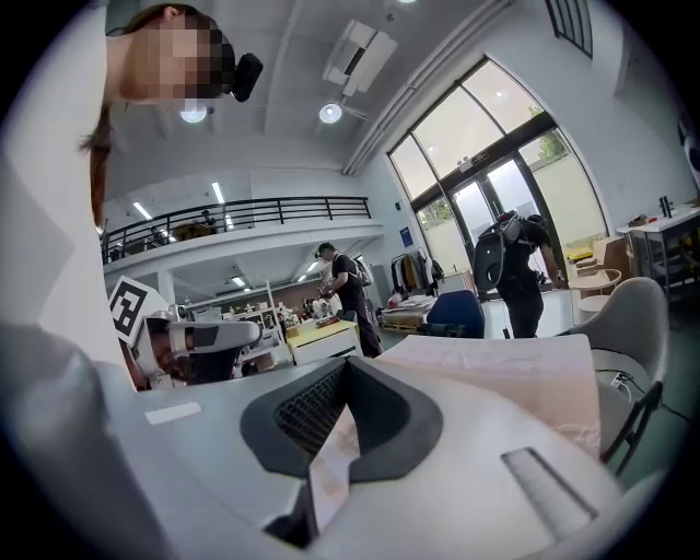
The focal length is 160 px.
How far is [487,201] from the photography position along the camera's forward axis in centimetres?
244.5

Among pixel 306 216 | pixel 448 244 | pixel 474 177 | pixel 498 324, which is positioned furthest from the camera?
pixel 306 216

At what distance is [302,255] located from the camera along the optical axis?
5052 mm

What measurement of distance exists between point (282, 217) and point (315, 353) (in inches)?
146.46

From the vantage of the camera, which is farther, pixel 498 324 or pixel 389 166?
pixel 389 166

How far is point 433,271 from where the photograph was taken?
126.49 inches

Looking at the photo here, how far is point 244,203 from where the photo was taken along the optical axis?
3.333 m

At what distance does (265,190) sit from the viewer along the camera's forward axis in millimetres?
3810

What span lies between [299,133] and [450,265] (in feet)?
18.705

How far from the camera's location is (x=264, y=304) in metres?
3.149

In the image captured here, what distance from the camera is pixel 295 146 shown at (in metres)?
4.229

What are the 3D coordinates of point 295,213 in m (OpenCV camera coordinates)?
(-1.361, -1.618, 3.924)

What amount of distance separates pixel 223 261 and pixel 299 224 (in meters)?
2.257

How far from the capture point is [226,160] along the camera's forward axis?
346.9 centimetres

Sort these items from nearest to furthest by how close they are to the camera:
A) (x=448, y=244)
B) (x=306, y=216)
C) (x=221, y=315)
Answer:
(x=221, y=315), (x=448, y=244), (x=306, y=216)

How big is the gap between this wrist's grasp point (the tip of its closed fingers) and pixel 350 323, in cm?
163.4

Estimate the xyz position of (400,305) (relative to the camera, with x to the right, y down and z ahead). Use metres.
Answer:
(1.041, 0.572, 3.244)

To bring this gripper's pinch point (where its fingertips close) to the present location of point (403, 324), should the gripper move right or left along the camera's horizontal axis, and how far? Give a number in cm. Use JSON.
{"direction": "right", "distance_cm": 105.6}

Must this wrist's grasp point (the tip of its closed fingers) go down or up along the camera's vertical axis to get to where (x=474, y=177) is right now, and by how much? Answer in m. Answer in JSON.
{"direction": "up", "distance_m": 2.013}

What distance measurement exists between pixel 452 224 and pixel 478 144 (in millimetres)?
1750

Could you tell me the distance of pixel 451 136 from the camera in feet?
8.331

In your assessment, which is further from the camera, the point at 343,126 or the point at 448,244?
the point at 343,126

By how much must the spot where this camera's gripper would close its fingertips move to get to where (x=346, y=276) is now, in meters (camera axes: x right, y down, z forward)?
(-0.036, -0.071, 1.949)

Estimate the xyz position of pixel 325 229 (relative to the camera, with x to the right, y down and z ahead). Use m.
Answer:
(-0.579, -1.161, 3.839)

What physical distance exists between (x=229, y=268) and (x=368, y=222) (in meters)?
4.210

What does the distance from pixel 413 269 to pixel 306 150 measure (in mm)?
4812

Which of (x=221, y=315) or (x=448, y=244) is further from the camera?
(x=448, y=244)
